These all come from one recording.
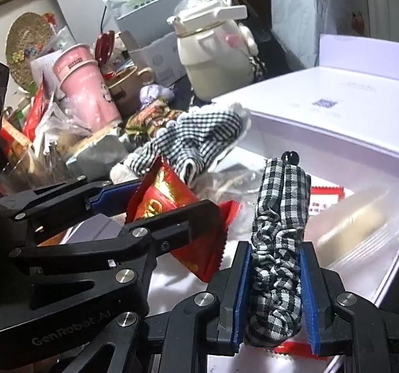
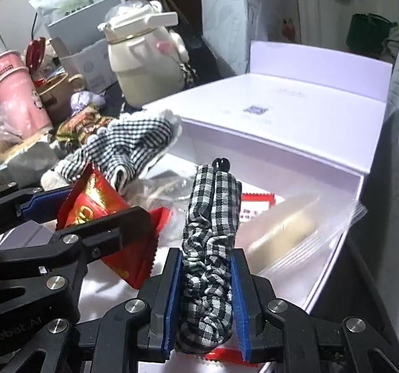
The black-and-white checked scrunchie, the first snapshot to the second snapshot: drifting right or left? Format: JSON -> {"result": "left"}
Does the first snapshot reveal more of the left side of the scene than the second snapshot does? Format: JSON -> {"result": "yes"}
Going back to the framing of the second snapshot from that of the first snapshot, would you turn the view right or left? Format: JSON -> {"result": "right"}
